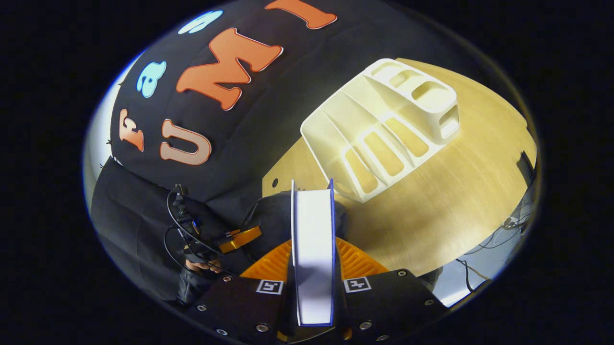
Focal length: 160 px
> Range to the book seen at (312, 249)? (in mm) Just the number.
109
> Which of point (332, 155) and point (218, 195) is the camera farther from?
point (218, 195)
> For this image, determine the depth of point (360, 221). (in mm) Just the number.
374
